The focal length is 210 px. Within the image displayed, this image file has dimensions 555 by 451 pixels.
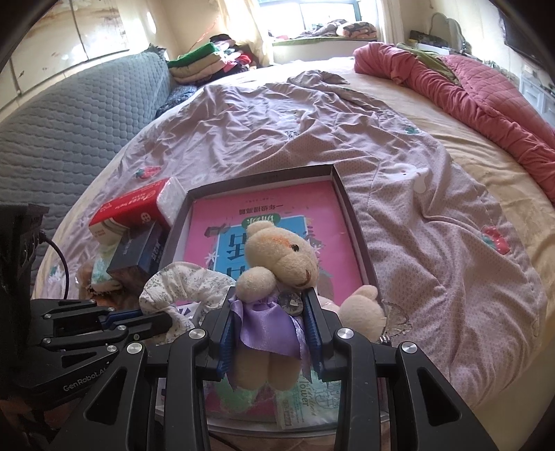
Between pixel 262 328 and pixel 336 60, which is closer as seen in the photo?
pixel 262 328

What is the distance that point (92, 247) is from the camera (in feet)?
1.151

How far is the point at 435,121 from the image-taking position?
40.2 centimetres

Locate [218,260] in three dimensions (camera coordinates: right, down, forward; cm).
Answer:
(-6.7, 2.8, 25.4)

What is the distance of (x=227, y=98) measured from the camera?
0.626 m

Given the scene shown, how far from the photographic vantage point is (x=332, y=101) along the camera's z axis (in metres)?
0.493

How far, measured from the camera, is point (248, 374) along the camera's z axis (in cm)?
8.8

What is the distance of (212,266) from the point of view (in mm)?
250

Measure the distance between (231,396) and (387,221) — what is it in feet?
0.787

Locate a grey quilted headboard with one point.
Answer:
(69, 131)

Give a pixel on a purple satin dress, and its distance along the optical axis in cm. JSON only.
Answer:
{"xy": [267, 331], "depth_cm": 8.9}

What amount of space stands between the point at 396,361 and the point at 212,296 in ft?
0.499

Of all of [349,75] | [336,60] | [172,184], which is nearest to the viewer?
[172,184]

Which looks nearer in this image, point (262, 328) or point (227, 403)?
point (262, 328)

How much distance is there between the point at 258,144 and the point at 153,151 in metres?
0.359

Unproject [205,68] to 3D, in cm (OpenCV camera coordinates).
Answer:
(-56.7, -141.6, 131.4)

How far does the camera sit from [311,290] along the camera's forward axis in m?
0.111

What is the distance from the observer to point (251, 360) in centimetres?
8.9

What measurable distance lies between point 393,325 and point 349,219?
5.35 inches
